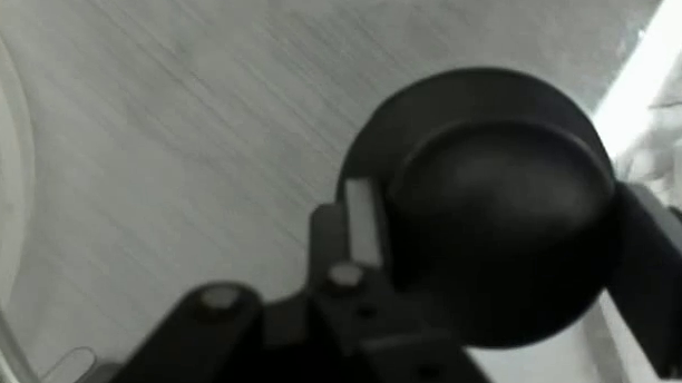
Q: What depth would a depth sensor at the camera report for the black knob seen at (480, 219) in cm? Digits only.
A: 15.2
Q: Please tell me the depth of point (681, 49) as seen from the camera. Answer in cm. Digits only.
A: 34.2
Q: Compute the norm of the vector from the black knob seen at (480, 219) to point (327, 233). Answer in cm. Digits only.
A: 2.9
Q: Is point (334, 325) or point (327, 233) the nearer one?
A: point (334, 325)
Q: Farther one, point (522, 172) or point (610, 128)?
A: point (610, 128)
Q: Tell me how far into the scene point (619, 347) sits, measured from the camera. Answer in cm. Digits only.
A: 36.7
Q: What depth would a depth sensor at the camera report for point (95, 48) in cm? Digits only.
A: 35.7
